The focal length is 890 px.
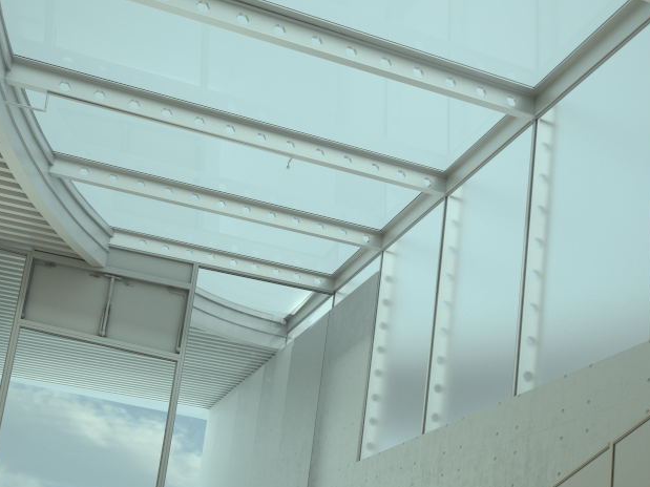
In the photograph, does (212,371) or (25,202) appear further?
(212,371)

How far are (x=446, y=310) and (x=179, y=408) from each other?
4.18m

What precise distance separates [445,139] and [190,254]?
4.66 metres

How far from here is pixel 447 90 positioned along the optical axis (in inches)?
315

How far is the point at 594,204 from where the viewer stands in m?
6.89

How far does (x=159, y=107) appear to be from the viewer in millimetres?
8949

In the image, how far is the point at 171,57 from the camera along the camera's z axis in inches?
329

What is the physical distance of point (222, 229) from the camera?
38.2 ft

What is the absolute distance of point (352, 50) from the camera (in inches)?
316

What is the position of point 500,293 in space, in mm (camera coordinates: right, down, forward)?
(1545, 432, 7941)

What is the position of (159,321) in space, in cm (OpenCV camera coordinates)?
(-214, 102, 1177)

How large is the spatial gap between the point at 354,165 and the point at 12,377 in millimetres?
4866

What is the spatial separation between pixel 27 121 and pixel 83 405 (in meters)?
3.47

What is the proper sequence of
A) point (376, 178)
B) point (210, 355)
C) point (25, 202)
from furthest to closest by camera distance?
point (210, 355)
point (25, 202)
point (376, 178)

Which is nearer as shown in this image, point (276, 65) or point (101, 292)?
point (276, 65)

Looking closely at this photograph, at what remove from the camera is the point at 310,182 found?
1025 centimetres

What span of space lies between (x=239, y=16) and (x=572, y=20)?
260 cm

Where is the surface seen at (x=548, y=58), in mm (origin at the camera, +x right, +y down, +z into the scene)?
(1852, -1478, 7853)

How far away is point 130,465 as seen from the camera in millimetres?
10879

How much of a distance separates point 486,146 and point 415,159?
83cm

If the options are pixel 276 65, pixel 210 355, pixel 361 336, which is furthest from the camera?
pixel 210 355

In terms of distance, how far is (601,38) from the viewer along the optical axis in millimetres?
7522

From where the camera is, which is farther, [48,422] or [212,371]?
[212,371]
